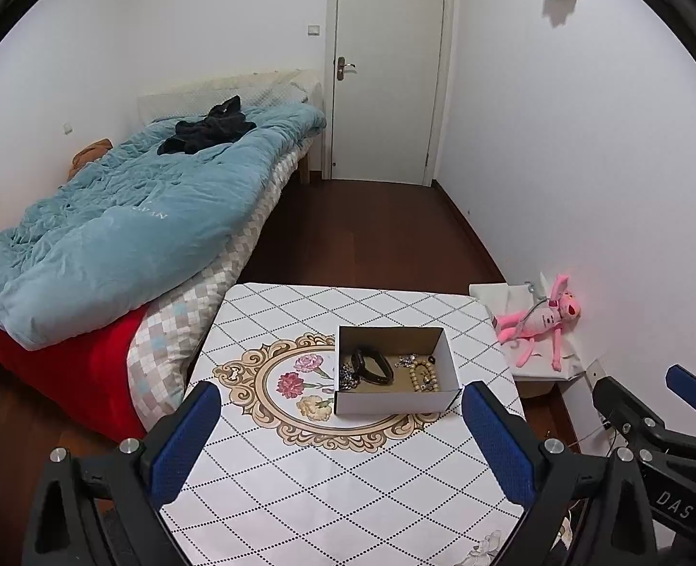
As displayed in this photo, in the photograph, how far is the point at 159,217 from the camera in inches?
20.10

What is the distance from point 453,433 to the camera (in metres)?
0.383

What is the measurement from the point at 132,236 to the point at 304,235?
1.208 meters

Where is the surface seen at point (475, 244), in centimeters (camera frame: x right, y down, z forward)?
(75.0, -22.9, 161.2)

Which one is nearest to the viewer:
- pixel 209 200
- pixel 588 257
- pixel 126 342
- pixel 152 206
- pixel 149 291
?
pixel 126 342

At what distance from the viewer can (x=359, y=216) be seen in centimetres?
184.6

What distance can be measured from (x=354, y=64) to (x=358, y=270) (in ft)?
5.154

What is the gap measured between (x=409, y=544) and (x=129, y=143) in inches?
85.76

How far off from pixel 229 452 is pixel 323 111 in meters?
2.236

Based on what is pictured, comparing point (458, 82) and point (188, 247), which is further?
point (458, 82)

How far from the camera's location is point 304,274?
1.362 meters

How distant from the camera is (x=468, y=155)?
1656 millimetres

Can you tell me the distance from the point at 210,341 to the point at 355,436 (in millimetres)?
304

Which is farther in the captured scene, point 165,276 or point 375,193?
point 375,193

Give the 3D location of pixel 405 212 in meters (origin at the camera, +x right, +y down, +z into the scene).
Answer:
(0.394, -0.485, 1.953)

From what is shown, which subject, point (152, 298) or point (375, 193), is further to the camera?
point (375, 193)

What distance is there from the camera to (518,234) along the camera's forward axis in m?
1.161

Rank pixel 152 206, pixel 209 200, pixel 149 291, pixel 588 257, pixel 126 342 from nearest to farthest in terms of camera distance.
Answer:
pixel 126 342 → pixel 149 291 → pixel 152 206 → pixel 209 200 → pixel 588 257

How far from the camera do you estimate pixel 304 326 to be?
1.759ft

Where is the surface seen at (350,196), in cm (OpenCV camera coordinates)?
(2.0, -63.5, 210.0)

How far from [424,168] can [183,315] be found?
2.249 meters

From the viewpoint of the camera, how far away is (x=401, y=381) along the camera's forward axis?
0.453m

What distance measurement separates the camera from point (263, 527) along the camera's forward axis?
262 mm
